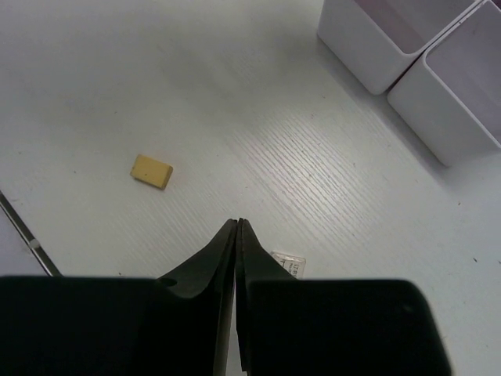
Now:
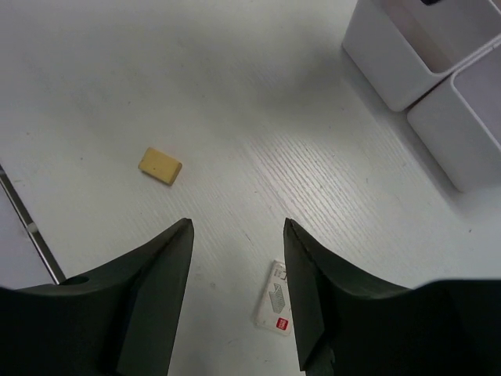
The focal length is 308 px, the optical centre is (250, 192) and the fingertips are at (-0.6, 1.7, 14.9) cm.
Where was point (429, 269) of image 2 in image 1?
[423, 245]
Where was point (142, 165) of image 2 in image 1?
[133, 172]
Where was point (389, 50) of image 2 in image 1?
[361, 35]
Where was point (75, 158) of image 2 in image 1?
[68, 172]
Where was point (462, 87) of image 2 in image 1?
[434, 65]
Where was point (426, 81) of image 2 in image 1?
[400, 62]
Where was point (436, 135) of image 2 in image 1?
[416, 113]
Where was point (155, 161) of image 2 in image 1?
[146, 167]
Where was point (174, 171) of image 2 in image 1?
[165, 175]
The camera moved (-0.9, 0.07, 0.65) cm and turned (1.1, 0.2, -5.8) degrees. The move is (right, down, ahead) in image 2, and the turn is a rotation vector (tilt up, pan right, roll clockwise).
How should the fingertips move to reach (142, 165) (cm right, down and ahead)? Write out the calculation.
In image 1: (133, 172)
Lens distortion: small
Corrected for the turn = (133, 172) rotated by (-1.1, -0.2, 5.8) degrees = (134, 166)
Parallax in x = 134 − 142 = -8 px, too small to triangulate
Depth ≈ 27.3 cm
Right of the camera = (x − centre x) × depth ÷ focal length = (142 − 250) × 27.3 ÷ 308 = -9.6 cm
Down from the camera = (y − centre y) × depth ÷ focal length = (165 − 192) × 27.3 ÷ 308 = -2.4 cm
Offset = (right, down, depth) − fingertips = (-9.6, -2.4, 27.3) − (-0.6, 1.7, 14.9) = (-9.0, -4.1, 12.4) cm
Between the fingers? no
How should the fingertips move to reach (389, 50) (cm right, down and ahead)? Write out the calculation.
In image 1: (361, 35)
Lens distortion: small
Corrected for the turn = (361, 35) rotated by (-1.1, -0.2, 5.8) degrees = (374, 54)
Parallax in x = 374 − 389 = -15 px
Pixels from centre = 374 − 250 = 124 px
Depth = (focal length × move right − pixels from centre × move ahead) ÷ parallax = (308 × (-0.9) − 124 × 0.65) ÷ (-15) = (-277.2 − 80.6) ÷ (-15) = -357.8 ÷ (-15) = 23.9 cm
Right of the camera ≈ 10.9 cm
Down from the camera ≈ -11.2 cm
Offset = (right, down, depth) − fingertips = (10.9, -11.2, 23.9) − (-0.6, 1.7, 14.9) = (11.5, -12.9, 9.0) cm
Between the fingers? no
